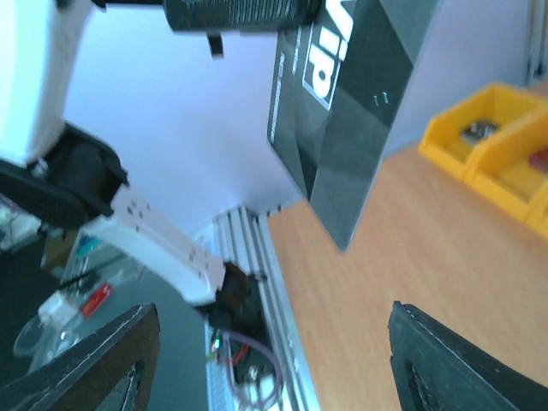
| more distant: the spot at (18, 293) or the spot at (499, 204) | the spot at (18, 293) |
| estimated 3D distance, the spot at (162, 54) to the spot at (499, 204) | 606 mm |
| distance from camera to the spot at (129, 105) | 626 mm |
| the spot at (360, 246) distance to camera | 612 mm |
| which nearer the spot at (162, 54) vs the spot at (24, 141) | the spot at (24, 141) |
